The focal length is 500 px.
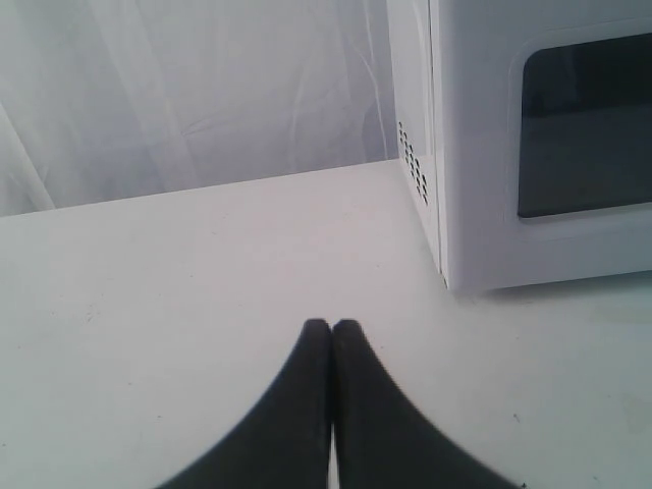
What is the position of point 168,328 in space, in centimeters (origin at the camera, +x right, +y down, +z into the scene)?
(-13.0, 8.9, 42.0)

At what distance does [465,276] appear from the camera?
1.151 ft

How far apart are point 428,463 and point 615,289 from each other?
0.356 m

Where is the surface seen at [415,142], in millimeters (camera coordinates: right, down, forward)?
(72, -63, 395)

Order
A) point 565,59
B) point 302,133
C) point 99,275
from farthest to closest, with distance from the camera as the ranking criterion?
point 302,133
point 99,275
point 565,59

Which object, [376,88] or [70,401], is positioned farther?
[376,88]

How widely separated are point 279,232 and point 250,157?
8.05 inches

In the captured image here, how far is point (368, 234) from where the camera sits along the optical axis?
1.559 ft

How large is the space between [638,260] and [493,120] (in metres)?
0.163

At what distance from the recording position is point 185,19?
1.852 ft

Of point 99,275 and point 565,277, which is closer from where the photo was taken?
point 565,277

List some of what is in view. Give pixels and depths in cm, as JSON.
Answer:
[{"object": "white curtain", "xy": [182, 92], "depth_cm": 62.0}]

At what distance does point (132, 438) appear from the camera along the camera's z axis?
0.351 m

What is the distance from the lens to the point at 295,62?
59.4 centimetres

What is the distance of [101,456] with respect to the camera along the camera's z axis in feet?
1.137

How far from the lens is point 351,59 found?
0.592 m

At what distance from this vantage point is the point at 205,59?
593mm

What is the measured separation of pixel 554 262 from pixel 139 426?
1.018ft
